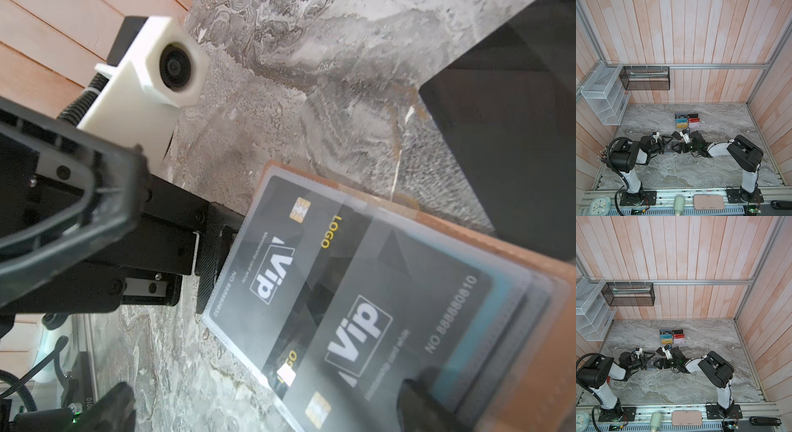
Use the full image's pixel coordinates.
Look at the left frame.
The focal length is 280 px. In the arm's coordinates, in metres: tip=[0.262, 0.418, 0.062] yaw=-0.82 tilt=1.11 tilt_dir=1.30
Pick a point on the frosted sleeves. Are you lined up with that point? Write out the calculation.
Frosted sleeves: pixel (529, 289)
Where the gripper would land, going straight down: (323, 390)
Offset right in the picture ~ 0.073 m
Offset up in the picture ~ 0.028 m
Picture right, in the arm's axes = (cos(yaw), sin(yaw)) = (cos(-0.82), sin(-0.82)) = (0.682, -0.731)
Picture up, in the arm's axes = (-sin(yaw), cos(yaw)) = (0.731, 0.682)
Move = offset right * picture right + offset up * picture up = 0.073 * (0.682, -0.731) + 0.028 * (0.731, 0.682) = (0.070, -0.034) m
Goal = tip + move = (0.262, 0.418) + (0.070, -0.034) = (0.332, 0.384) m
Length of the move = sqrt(0.070**2 + (-0.034)**2) = 0.078 m
Lined up (within 0.02 m)? 0.078 >= 0.02, so no
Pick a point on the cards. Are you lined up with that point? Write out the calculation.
Cards: pixel (361, 325)
Where the gripper would land, going straight down: (323, 390)
Offset right in the picture ~ 0.020 m
Offset up in the picture ~ 0.023 m
Picture right, in the arm's axes = (cos(yaw), sin(yaw)) = (cos(-0.82), sin(-0.82)) = (0.682, -0.731)
Picture up, in the arm's axes = (-sin(yaw), cos(yaw)) = (0.731, 0.682)
Move = offset right * picture right + offset up * picture up = 0.020 * (0.682, -0.731) + 0.023 * (0.731, 0.682) = (0.030, 0.001) m
Goal = tip + move = (0.262, 0.418) + (0.030, 0.001) = (0.292, 0.419) m
Length of the move = sqrt(0.030**2 + 0.001**2) = 0.030 m
Lined up (within 0.02 m)? 0.030 >= 0.02, so no
